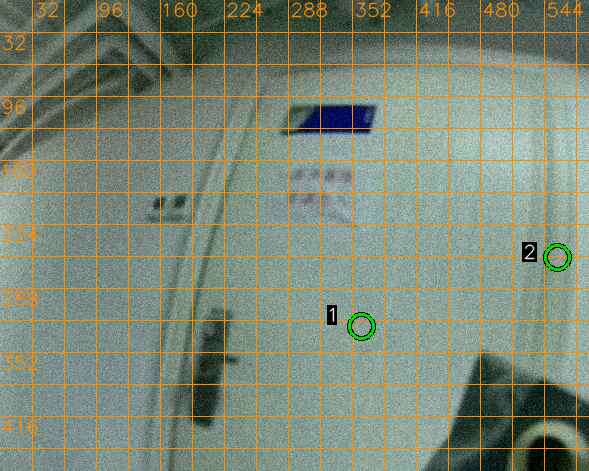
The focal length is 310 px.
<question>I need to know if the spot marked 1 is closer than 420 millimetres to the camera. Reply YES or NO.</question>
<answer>NO</answer>
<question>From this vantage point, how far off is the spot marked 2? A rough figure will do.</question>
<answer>Around 617 millimetres</answer>
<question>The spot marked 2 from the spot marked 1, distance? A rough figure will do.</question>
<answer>Around 542 millimetres</answer>
